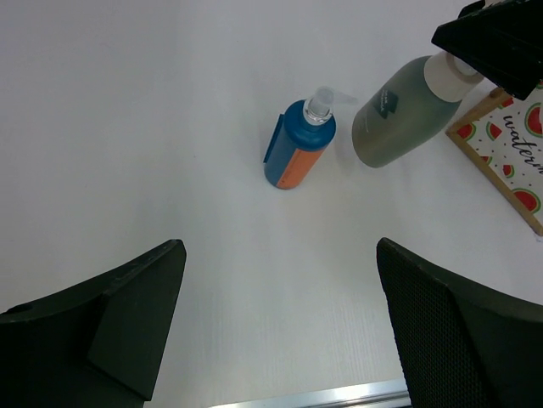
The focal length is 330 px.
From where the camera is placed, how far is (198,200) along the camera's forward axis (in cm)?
42.5

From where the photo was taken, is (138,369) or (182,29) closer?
(138,369)

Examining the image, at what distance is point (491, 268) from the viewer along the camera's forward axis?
479mm

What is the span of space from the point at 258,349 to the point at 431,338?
1.078 ft

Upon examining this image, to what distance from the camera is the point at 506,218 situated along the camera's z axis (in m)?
0.509

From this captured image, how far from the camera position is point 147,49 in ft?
1.553

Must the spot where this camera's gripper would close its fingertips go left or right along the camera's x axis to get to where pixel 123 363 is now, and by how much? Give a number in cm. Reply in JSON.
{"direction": "left", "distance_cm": 4.5}

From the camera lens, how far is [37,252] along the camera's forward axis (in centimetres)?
37.3

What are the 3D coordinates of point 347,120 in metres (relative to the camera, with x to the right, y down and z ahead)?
(0.109, -0.128, 0.504)

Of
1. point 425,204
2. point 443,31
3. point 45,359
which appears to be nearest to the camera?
point 45,359

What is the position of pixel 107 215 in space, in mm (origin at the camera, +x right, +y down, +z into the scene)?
(-204, 13, 399)

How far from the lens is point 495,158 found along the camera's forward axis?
0.511 meters

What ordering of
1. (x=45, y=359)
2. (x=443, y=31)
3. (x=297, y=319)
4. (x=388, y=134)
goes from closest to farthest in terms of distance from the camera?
(x=45, y=359)
(x=443, y=31)
(x=388, y=134)
(x=297, y=319)

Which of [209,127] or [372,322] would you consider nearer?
[372,322]

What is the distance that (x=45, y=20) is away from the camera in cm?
45.7

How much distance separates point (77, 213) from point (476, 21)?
432 millimetres

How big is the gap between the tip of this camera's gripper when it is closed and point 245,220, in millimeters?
283

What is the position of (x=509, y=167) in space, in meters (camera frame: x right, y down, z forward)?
(0.352, -0.055, 0.494)

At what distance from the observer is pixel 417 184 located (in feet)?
1.623

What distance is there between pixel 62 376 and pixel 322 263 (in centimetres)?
37.9

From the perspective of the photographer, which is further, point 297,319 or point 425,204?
point 425,204

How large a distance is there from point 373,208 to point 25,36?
1.745ft

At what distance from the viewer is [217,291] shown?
0.398 meters

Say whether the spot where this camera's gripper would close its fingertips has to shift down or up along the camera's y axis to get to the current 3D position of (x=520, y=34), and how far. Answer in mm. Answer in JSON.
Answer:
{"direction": "up", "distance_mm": 127}

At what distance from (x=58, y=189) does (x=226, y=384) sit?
0.303 meters

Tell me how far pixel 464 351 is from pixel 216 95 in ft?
1.505

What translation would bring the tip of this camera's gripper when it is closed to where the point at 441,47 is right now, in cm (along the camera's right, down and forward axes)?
(12.4, -13.7, 9.7)
